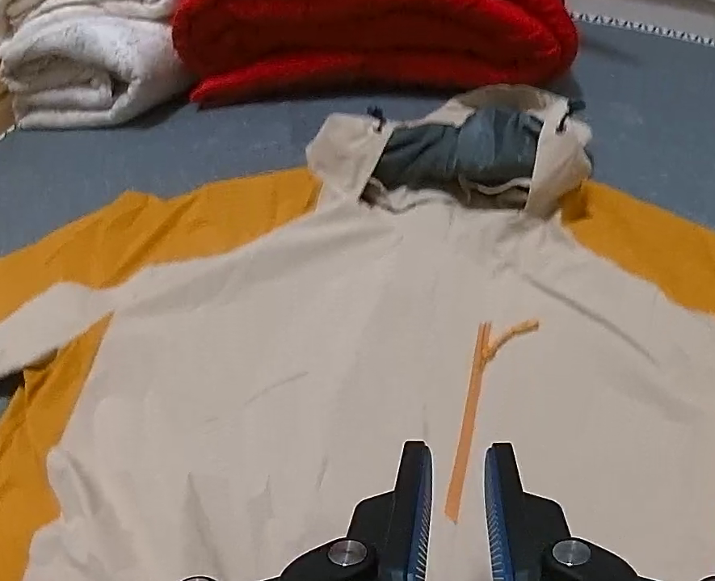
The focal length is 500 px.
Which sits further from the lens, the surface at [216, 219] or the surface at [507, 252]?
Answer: The surface at [216, 219] is further.
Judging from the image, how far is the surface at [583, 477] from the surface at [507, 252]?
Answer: That's roughly 0.188 meters.
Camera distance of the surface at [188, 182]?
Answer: Depth: 0.576 meters.
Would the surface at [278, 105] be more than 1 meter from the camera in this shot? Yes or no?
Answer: No
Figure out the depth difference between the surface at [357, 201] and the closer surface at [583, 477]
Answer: My estimate is 0.184 meters.
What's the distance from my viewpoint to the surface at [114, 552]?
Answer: That's 0.237 meters.
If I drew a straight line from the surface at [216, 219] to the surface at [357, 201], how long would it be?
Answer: 0.149 meters
